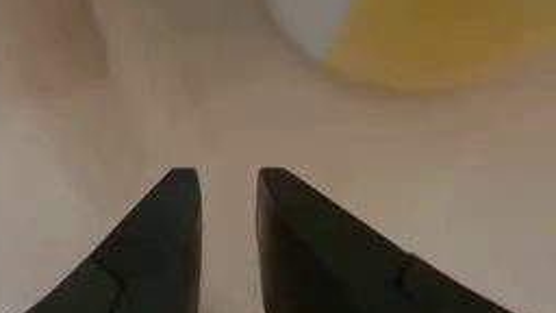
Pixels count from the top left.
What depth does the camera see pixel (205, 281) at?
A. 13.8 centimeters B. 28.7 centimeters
A
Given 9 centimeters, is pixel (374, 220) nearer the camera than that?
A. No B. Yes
A
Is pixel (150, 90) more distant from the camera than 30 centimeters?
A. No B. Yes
A
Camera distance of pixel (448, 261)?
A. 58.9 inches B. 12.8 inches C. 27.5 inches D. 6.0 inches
D
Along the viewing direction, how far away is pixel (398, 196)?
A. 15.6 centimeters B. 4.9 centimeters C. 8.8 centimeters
A
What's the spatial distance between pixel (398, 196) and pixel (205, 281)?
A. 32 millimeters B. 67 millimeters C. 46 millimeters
C
